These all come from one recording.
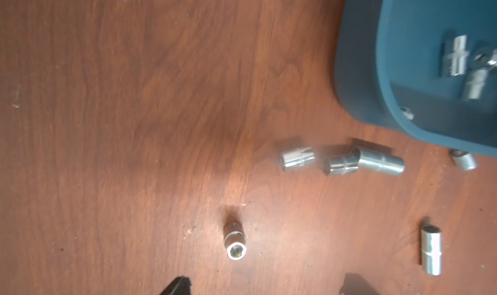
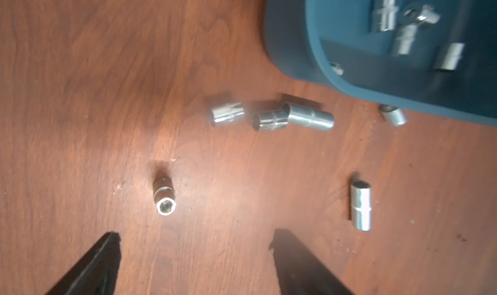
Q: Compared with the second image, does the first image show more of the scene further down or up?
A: up
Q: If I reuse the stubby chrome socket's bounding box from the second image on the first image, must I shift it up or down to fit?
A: down
